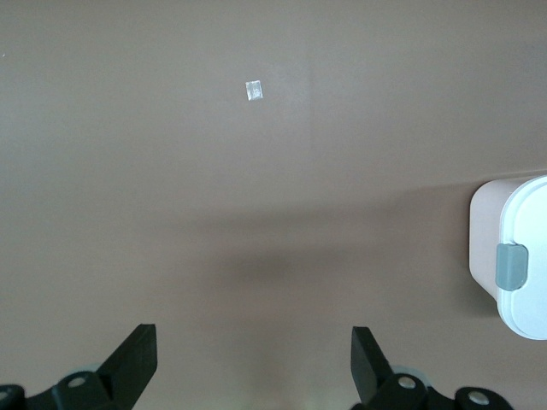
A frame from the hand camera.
[request] From the camera's point of view, is pixel (239, 18) or pixel (2, 278) farther away?
[reply] It's pixel (2, 278).
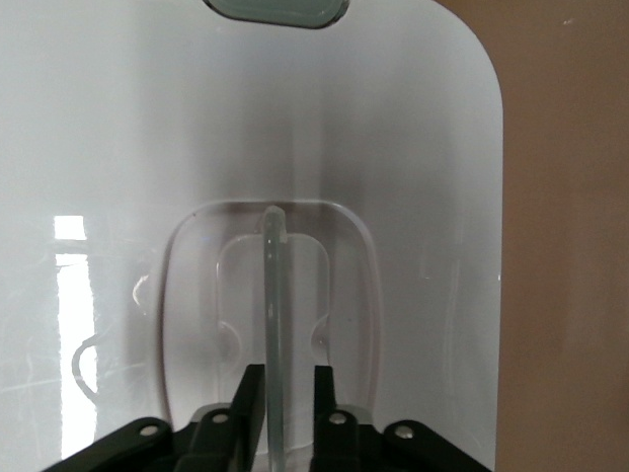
[request] From the camera's point of view, is pixel (91, 362) or pixel (571, 270) farther away?
[reply] It's pixel (571, 270).
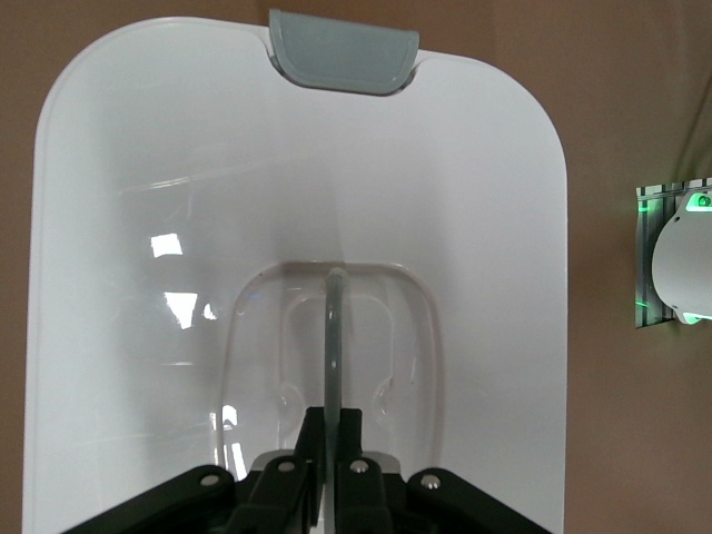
[request] From the camera's point of view, is pixel (318, 418) or pixel (386, 485) farther away?
[reply] It's pixel (318, 418).
